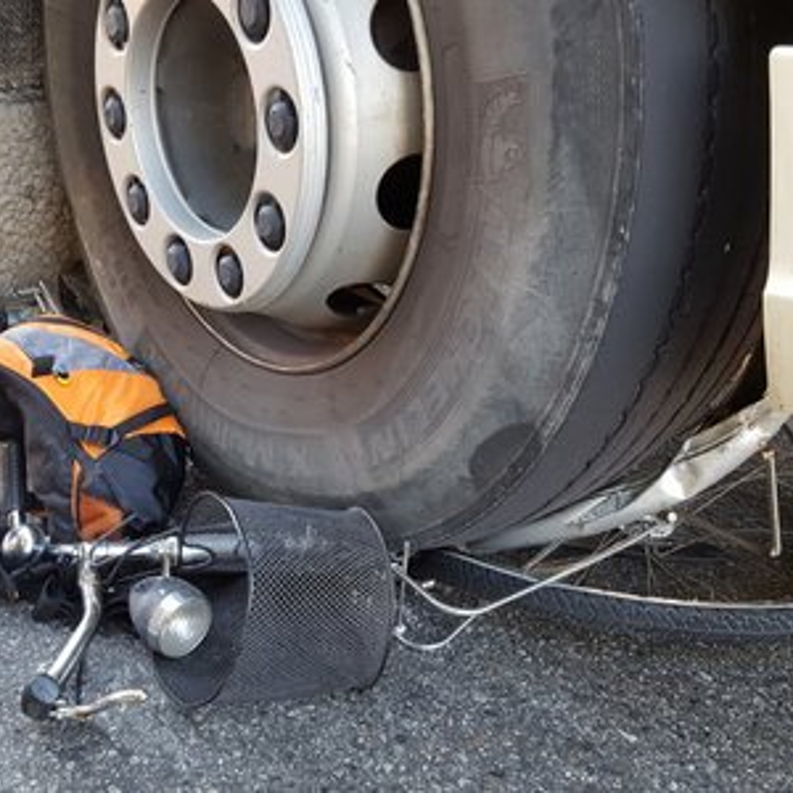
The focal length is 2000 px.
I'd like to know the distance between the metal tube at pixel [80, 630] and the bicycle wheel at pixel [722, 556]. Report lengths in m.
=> Just about 0.77 meters.
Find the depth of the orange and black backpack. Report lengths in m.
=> 2.32 meters or so.
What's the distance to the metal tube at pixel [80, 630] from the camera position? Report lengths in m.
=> Estimated at 2.09 meters.
